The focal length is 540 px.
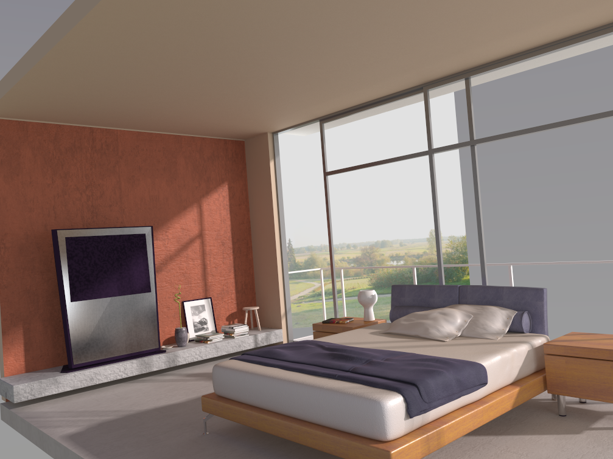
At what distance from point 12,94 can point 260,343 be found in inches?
170

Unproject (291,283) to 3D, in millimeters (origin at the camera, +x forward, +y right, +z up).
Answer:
(24758, -668, -2485)

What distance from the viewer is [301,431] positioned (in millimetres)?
3495

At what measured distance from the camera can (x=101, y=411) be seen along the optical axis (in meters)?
5.26

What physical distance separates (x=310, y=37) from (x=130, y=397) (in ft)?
13.3

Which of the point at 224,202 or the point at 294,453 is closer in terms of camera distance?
the point at 294,453

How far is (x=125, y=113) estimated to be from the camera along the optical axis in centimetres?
629

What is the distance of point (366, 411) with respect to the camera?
10.3 feet

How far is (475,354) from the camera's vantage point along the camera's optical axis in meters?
4.01

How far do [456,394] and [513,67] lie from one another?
3707 millimetres

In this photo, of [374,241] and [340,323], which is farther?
[374,241]

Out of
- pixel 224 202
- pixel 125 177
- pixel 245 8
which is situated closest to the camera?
pixel 245 8

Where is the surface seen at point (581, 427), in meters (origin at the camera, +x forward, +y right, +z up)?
(3.92, 1.99, -1.44)

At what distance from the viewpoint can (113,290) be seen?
634 cm

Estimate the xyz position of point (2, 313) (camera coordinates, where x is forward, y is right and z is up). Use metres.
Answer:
(5.94, -3.35, -0.93)

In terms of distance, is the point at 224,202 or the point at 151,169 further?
the point at 224,202

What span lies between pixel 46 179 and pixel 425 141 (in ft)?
69.3

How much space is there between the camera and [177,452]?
13.2 feet

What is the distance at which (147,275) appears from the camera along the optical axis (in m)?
6.65

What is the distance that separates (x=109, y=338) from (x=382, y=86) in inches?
167

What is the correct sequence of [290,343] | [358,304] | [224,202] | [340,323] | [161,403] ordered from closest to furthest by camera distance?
[290,343]
[161,403]
[340,323]
[224,202]
[358,304]

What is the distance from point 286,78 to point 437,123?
21.2m

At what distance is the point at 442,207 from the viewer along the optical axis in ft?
82.7
